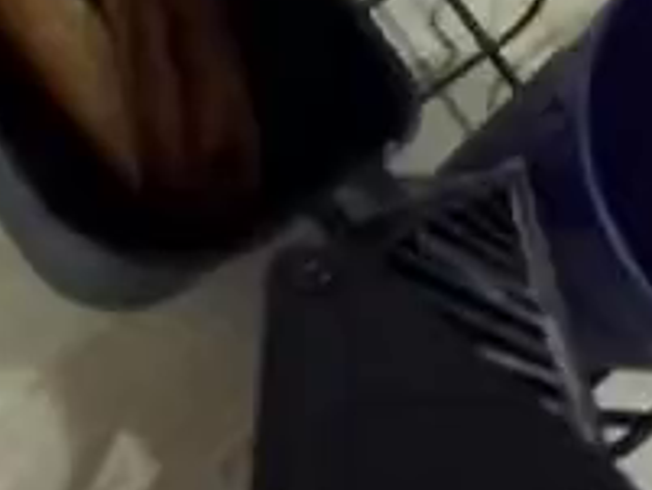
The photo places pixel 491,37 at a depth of 0.327 meters.
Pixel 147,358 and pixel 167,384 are 0.007 meters apart.
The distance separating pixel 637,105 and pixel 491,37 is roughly 0.083 meters.
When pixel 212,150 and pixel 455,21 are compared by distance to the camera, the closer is pixel 212,150.
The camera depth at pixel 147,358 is 0.279 meters.
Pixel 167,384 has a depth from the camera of 0.279 meters.
